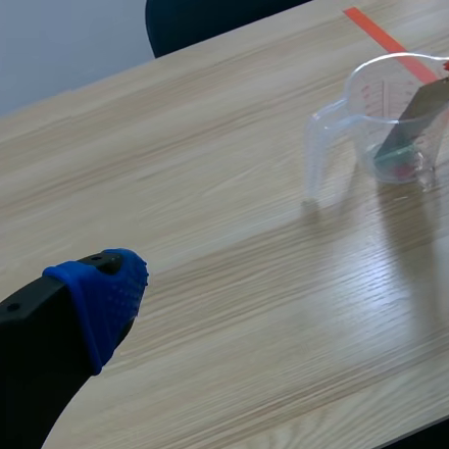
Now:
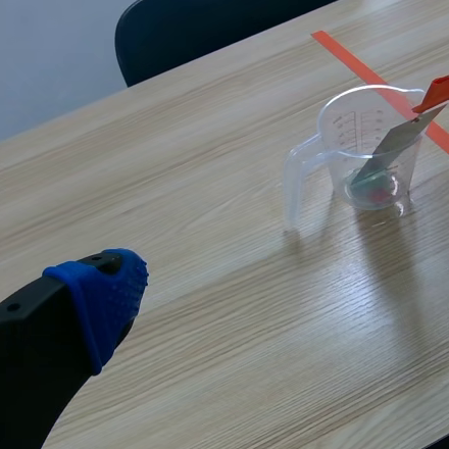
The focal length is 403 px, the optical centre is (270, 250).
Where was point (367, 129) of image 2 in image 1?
[395, 100]
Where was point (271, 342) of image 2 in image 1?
[283, 308]
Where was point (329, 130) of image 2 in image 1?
[355, 99]
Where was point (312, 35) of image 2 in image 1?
[344, 12]
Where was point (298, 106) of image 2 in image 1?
[325, 81]
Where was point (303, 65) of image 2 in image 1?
[333, 41]
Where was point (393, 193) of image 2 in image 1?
[418, 168]
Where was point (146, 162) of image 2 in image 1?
[169, 130]
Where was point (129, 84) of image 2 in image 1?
[157, 55]
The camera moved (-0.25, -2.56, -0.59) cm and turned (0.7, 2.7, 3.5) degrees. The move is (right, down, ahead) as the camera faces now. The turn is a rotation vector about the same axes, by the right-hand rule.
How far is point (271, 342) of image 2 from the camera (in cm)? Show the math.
Same point in image 1: (283, 308)
Lens distortion: small
With the camera's turn undone = (283, 308) rotated by (-0.7, -2.7, -3.5) degrees = (268, 313)
Shift in y = 313 - 342 = -29 px
Pixels from centre = 313 - 250 = 63 px
Depth = (focal length · move down - pixels from centre · move ahead) / shift = (403 · (-2.56) - 63 · (-0.59)) / (-29) = (-1031.68 - (-37.17)) / (-29) = -994.51 / (-29) = 34.3 cm
